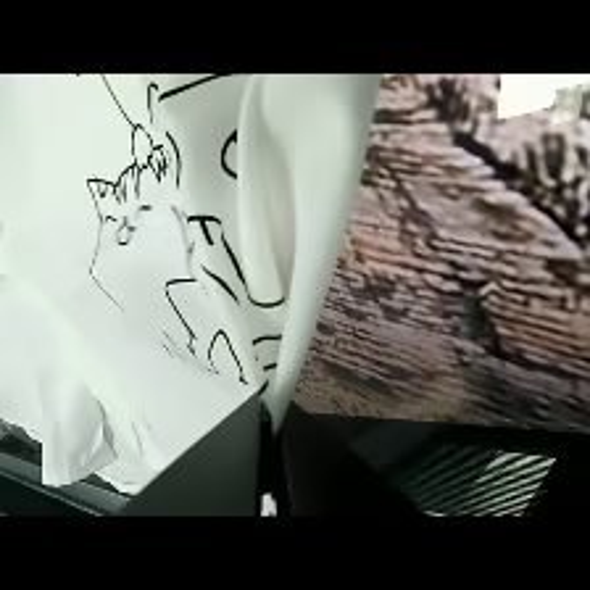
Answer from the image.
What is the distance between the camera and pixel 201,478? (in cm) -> 13.8 cm
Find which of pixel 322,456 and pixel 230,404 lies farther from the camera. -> pixel 230,404
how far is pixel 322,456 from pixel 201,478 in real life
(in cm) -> 3.0 cm
